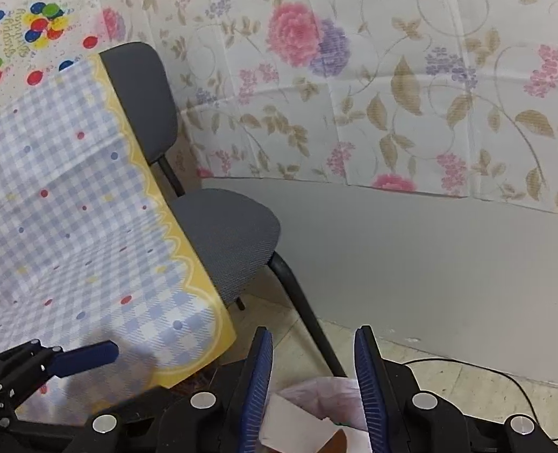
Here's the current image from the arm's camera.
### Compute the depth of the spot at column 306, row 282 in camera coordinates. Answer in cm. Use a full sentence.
Seen from the camera, the spot at column 306, row 282 lies at a depth of 81.8 centimetres.

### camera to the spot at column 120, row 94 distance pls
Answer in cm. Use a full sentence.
In camera coordinates, the spot at column 120, row 94 has a depth of 56.1 centimetres.

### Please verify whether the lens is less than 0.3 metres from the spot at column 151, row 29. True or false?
False

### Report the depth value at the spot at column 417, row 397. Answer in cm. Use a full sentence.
The spot at column 417, row 397 appears at a camera distance of 7.0 centimetres.

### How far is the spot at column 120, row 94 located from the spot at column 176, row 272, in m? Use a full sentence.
Taking depth into account, the spot at column 120, row 94 and the spot at column 176, row 272 are 0.419 metres apart.

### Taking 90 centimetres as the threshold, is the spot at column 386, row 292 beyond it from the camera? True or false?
False

